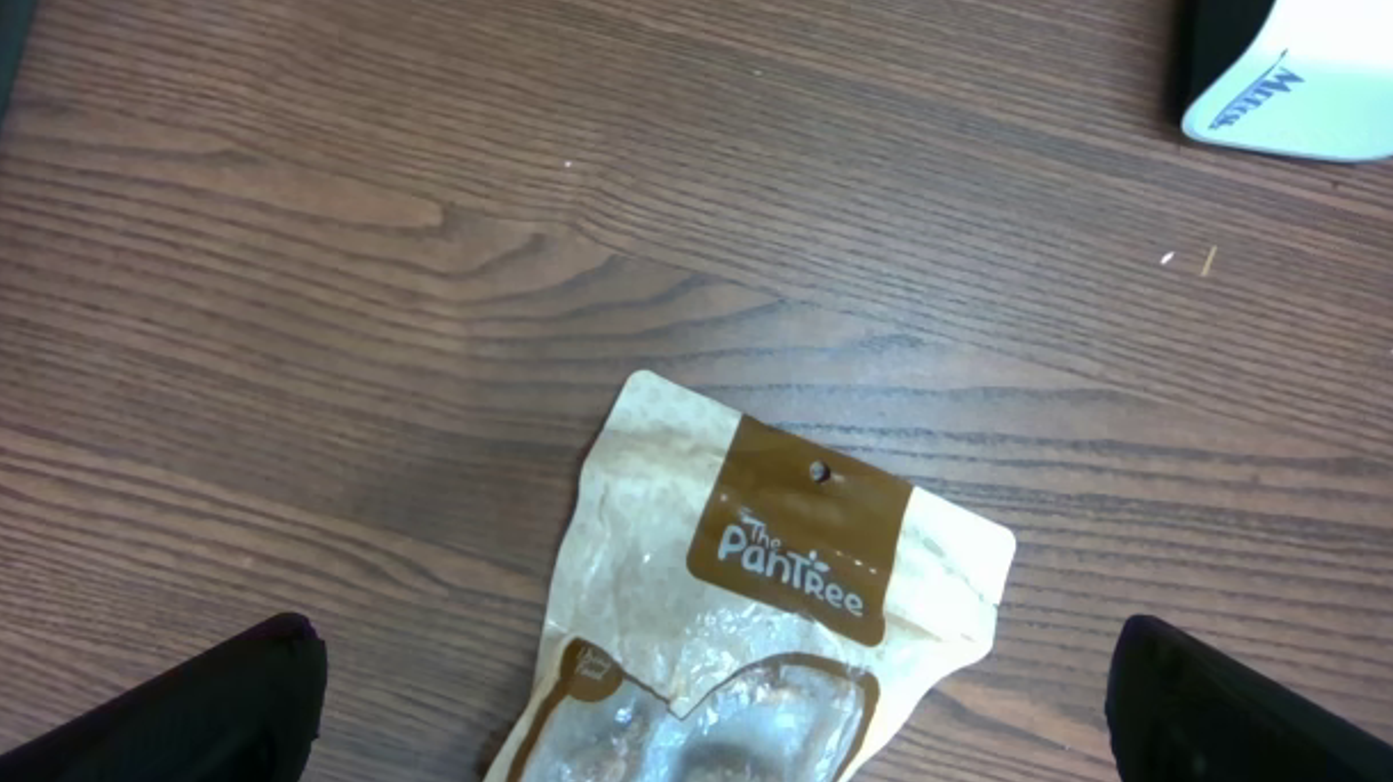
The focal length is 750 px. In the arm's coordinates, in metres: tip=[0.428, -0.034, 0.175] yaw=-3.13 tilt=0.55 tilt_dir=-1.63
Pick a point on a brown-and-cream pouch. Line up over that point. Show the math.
Brown-and-cream pouch: pixel (760, 600)
Where the gripper would land: (683, 537)
Offset right in the image ≈ 0.026 m
Offset up in the image ≈ -0.020 m
Image right, in the arm's axes = (cos(yaw), sin(yaw)) = (cos(-3.13), sin(-3.13)) = (-1.000, -0.012)
Image up, in the arm's axes = (-sin(yaw), cos(yaw)) = (0.012, -1.000)
Move = offset right × image right + offset up × image up = 0.026 × (-1.000, -0.012) + (-0.020) × (0.012, -1.000) = (-0.026, 0.020) m
Target = tip + move = (0.428, -0.034) + (-0.026, 0.020) = (0.402, -0.014) m
Distance to move = √((-0.026)² + 0.020²) = 0.033 m
Lined up to begin with (within 0.02 m)? 0.033 ≥ 0.02, so no
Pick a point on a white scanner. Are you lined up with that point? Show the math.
White scanner: pixel (1323, 74)
Where the gripper would land: (683, 537)
Offset right in the image ≈ 0.212 m
Offset up in the image ≈ 0.157 m
Image right, in the arm's axes = (cos(yaw), sin(yaw)) = (cos(-3.13), sin(-3.13)) = (-1.000, -0.012)
Image up, in the arm's axes = (-sin(yaw), cos(yaw)) = (0.012, -1.000)
Move = offset right × image right + offset up × image up = 0.212 × (-1.000, -0.012) + 0.157 × (0.012, -1.000) = (-0.210, -0.160) m
Target = tip + move = (0.428, -0.034) + (-0.210, -0.160) = (0.218, -0.194) m
Distance to move = √((-0.210)² + (-0.160)²) = 0.264 m
Lined up (within 0.02 m)? 0.264 ≥ 0.02, so no
